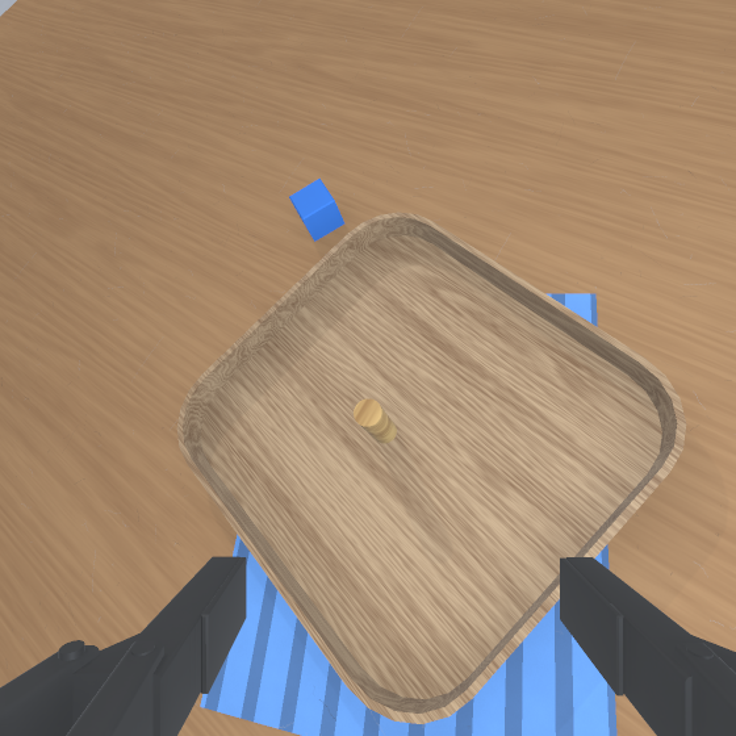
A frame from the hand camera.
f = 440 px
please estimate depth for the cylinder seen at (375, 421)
The camera is 30.4 centimeters from the cylinder seen at (375, 421).

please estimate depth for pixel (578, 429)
The camera is 32.5 centimeters from pixel (578, 429).

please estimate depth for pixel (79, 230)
The camera is 54.9 centimeters from pixel (79, 230).

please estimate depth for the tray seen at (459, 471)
The camera is 33.4 centimeters from the tray seen at (459, 471).

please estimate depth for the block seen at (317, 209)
The camera is 42.0 centimeters from the block seen at (317, 209).

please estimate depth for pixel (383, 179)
The camera is 46.0 centimeters from pixel (383, 179).

